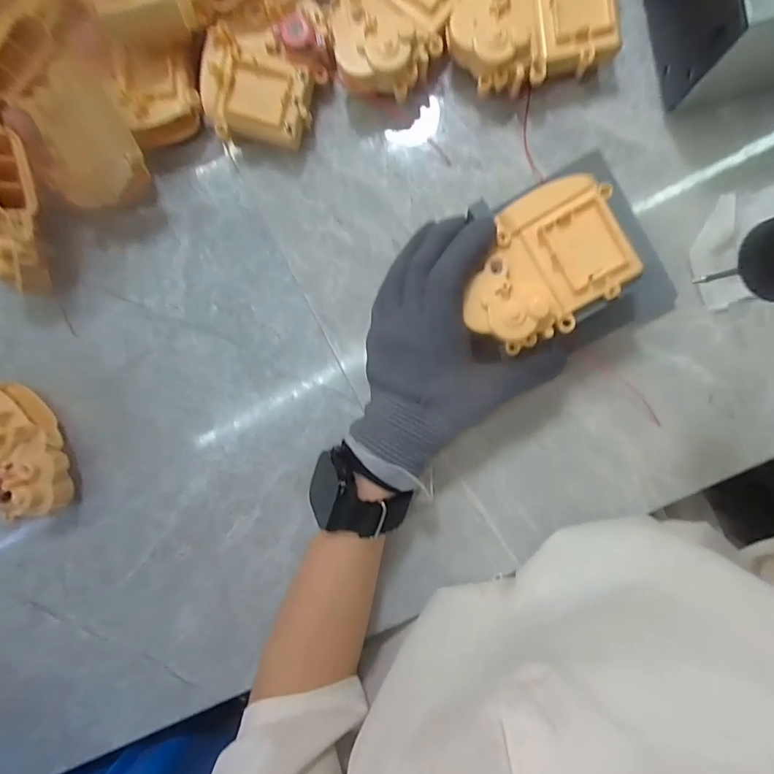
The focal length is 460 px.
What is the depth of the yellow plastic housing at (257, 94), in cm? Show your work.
Endpoints: (264, 30), (264, 144)
True size ≈ 7.7 cm
Apparent size = 144 − 30 = 114 px
Depth = focal length × true size / apparent size = 460 × 7.7 / 114 = 31.1 cm
